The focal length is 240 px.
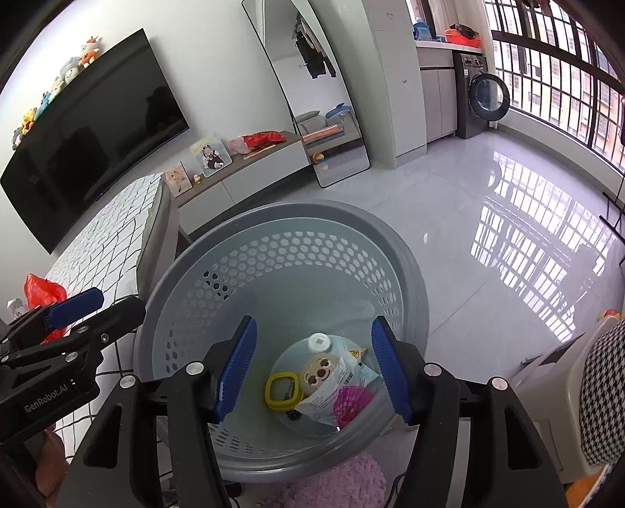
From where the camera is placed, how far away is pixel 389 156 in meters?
1.48

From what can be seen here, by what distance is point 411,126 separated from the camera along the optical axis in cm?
133.1

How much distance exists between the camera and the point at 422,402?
0.205 ft

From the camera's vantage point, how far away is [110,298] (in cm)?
19.6

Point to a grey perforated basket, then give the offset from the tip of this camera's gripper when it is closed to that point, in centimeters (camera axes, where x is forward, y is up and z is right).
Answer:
[297, 219], offset (13.5, 8.9, -2.0)

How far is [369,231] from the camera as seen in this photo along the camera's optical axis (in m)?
0.20

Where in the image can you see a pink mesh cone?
(352, 401)

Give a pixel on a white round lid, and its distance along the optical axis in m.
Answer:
(318, 341), 0.415 m

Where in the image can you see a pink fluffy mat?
(332, 485)

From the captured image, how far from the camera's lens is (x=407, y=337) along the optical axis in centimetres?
12.8

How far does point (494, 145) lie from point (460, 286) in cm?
163.3

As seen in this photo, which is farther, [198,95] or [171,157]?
[171,157]

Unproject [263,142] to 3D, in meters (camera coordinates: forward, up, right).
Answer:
(1.301, 0.757, -0.307)

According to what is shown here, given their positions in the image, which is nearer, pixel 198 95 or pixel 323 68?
pixel 198 95

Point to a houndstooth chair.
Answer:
(602,395)

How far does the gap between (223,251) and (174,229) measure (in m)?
0.14

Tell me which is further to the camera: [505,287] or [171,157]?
[171,157]

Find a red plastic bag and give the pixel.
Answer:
[41,291]

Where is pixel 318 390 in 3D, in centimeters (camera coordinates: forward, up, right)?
(30.7, -17.4, 0.7)

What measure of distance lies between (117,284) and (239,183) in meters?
1.24

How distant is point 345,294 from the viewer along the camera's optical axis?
0.999ft

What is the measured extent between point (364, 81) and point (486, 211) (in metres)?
1.07

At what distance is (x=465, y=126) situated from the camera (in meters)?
1.51
